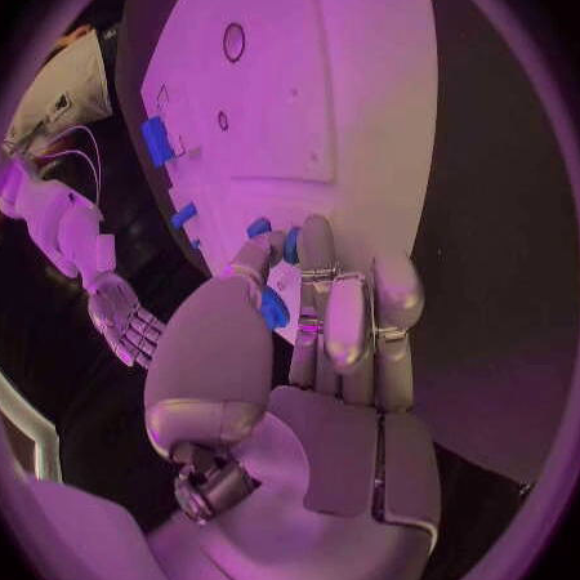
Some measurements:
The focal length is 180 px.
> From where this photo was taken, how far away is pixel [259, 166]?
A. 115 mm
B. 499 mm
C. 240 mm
A
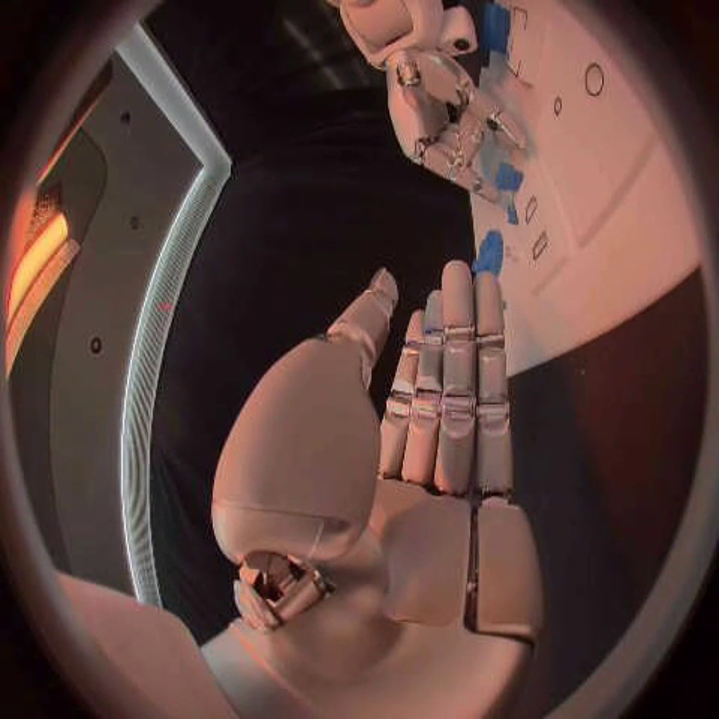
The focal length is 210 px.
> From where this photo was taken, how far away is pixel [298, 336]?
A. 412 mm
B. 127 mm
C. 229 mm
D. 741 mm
D
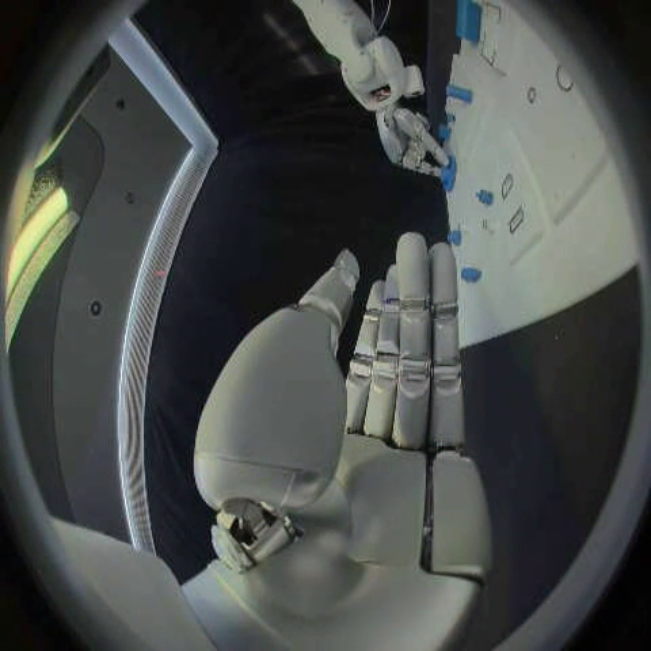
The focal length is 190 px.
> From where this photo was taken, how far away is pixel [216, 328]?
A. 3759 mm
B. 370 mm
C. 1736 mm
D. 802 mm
D
